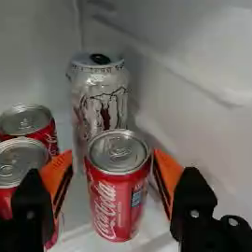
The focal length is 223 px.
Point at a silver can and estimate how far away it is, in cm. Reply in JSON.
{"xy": [99, 87], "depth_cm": 20.9}
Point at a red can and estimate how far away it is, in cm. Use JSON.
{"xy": [117, 198], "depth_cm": 18.1}
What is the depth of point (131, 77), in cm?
24.9
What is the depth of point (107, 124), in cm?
22.8
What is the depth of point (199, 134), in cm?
17.9
